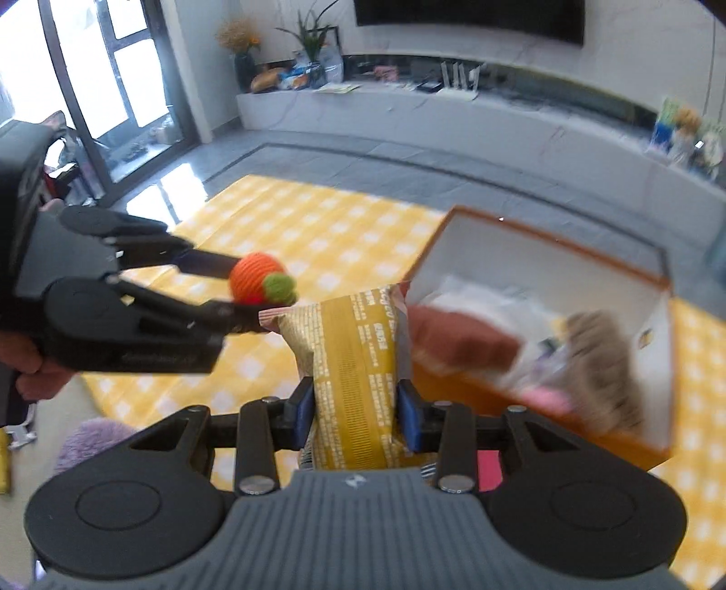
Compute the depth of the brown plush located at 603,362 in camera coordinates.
20.6 cm
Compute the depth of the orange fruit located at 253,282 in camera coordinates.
20.7 cm
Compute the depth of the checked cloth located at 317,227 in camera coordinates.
58.1 cm
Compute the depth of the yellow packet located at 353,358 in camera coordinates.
13.6 cm
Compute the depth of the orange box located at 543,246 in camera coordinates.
34.9 cm
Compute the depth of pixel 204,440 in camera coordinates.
8.3 cm
